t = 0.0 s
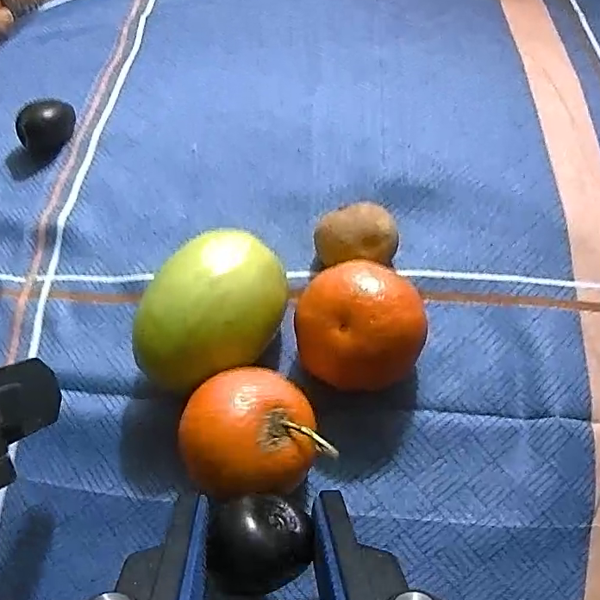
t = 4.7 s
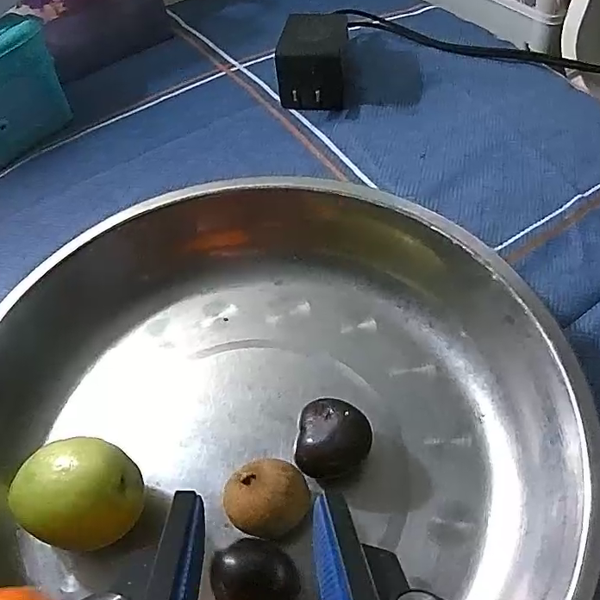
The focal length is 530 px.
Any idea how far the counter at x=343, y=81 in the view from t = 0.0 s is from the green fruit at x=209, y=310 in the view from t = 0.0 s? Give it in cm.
Approximately 13.1 centimetres.
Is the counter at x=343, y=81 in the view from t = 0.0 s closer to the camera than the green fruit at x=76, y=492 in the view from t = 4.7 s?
No.
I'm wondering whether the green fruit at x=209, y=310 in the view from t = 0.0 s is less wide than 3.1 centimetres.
No.
